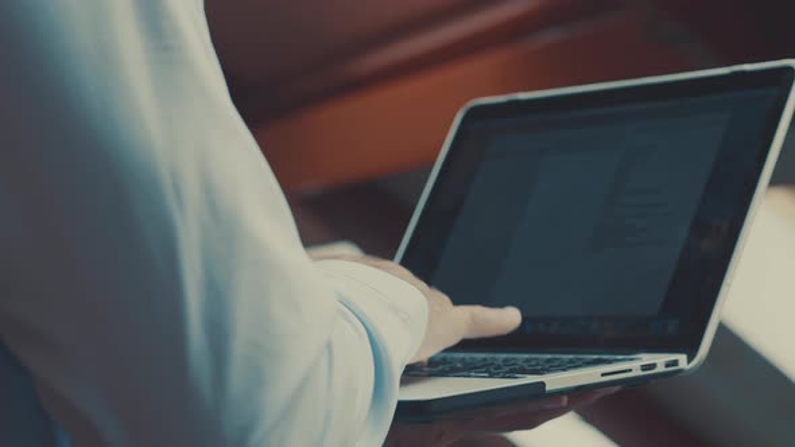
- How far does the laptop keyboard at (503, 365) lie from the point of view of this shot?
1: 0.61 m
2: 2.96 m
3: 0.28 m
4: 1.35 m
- 4: 1.35 m
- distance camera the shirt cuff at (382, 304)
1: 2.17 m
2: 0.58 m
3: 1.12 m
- 3: 1.12 m
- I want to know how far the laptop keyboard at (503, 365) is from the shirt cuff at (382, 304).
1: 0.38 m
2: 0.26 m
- 2: 0.26 m
